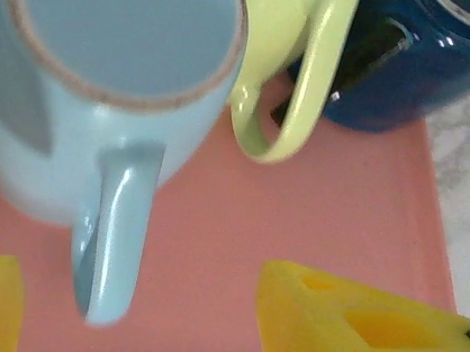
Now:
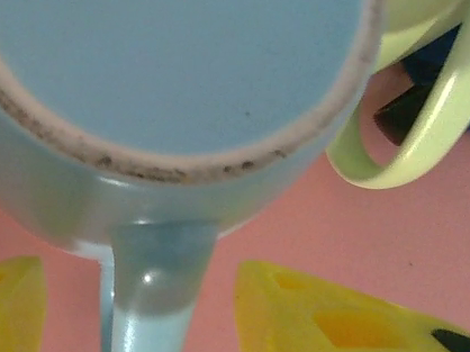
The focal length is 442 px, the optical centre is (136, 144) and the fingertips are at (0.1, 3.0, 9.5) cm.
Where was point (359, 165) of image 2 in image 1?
[257, 144]
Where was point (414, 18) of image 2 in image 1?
[279, 35]
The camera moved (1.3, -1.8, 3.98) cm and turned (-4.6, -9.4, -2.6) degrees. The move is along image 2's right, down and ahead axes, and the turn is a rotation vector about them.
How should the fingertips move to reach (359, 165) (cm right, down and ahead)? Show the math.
In image 1: (257, 144)
Lens distortion: small
Corrected for the turn = (257, 144) rotated by (4.6, 9.4, 2.6) degrees = (341, 115)
Shift in y = 115 - 165 = -50 px
Pixels from centre = 115 - 144 = -29 px
Depth = (focal length × move down - pixels from centre × move ahead) / shift = (442 × (-1.8) - (-29) × 3.98) / (-50) = (-795.6 - (-115.42)) / (-50) = -680.18 / (-50) = 13.6 cm
Right of the camera = (x - centre x) × depth / focal length = (359 - 136) × 13.6 / 442 = 6.9 cm
Down from the camera = (y - centre y) × depth / focal length = (165 - 144) × 13.6 / 442 = 0.6 cm
Offset = (right, down, depth) - fingertips = (6.9, 0.6, 13.6) - (0.1, 3.0, 9.5) = (6.8, -2.4, 4.1) cm
Between the fingers? no
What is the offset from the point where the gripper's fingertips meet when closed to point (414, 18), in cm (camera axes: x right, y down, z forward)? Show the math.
In image 1: (279, 35)
Lens distortion: small
Corrected for the turn = (279, 35) rotated by (4.6, 9.4, 2.6) degrees = (375, -4)
Shift in x = 375 - 414 = -39 px
Pixels from centre = 375 - 136 = 239 px
Depth = (focal length × move right - pixels from centre × move ahead) / shift = (442 × 1.3 - 239 × 3.98) / (-39) = (574.6 - 951.22) / (-39) = -376.62 / (-39) = 9.7 cm
Right of the camera = (x - centre x) × depth / focal length = (414 - 136) × 9.7 / 442 = 6.1 cm
Down from the camera = (y - centre y) × depth / focal length = (18 - 144) × 9.7 / 442 = -2.8 cm
Offset = (right, down, depth) - fingertips = (6.1, -2.8, 9.7) - (0.1, 3.0, 9.5) = (6.0, -5.8, 0.2) cm
Between the fingers? no
